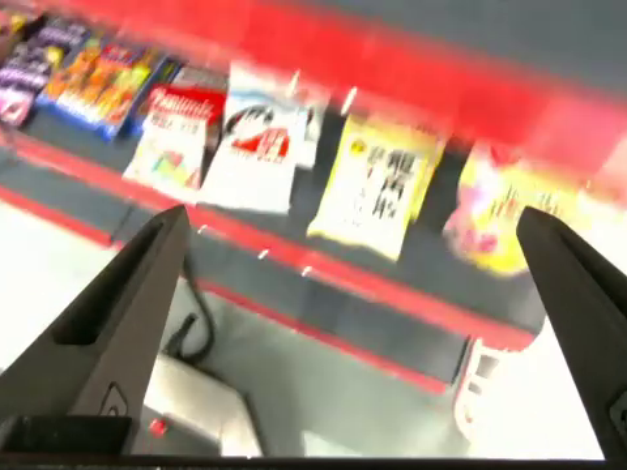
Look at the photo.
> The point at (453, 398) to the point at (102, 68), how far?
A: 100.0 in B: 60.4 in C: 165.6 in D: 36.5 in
D
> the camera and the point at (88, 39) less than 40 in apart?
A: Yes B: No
A
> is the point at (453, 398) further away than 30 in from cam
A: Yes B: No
A
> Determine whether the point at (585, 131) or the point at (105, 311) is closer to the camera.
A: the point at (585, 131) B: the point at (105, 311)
B
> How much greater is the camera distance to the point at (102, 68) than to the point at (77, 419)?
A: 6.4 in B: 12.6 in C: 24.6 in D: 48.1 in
C
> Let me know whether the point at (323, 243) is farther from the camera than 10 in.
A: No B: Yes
B
